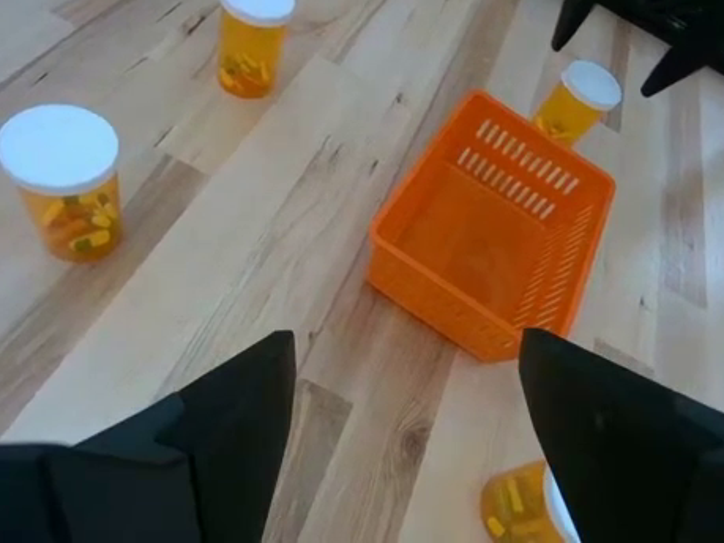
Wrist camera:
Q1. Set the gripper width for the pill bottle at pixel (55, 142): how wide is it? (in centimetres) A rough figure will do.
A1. 4 cm

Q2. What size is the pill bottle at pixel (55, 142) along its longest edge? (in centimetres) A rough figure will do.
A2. 7 cm

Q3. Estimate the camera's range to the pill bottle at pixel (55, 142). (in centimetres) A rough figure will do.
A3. 21 cm

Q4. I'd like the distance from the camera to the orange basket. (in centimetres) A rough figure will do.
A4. 35 cm

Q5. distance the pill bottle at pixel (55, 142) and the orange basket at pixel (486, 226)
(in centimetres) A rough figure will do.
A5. 26 cm

